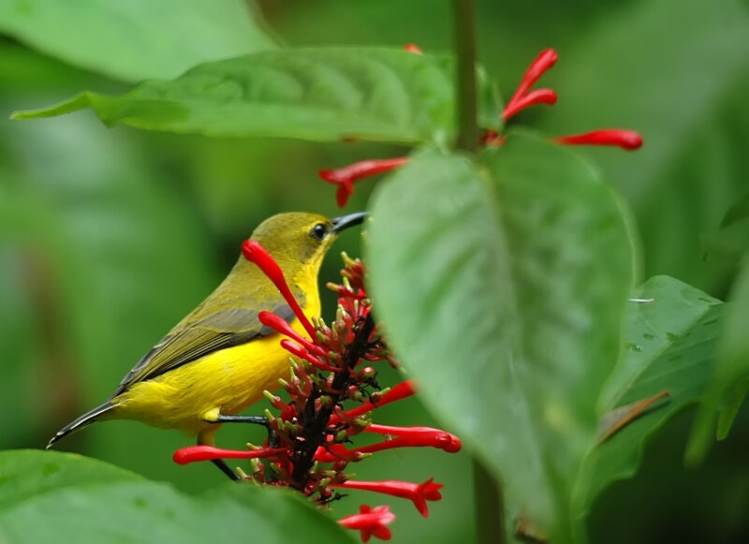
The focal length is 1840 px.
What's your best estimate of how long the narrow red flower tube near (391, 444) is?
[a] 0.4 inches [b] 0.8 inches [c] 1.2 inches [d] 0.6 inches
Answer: [c] 1.2 inches
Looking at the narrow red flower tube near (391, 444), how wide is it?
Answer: 0.2 inches.
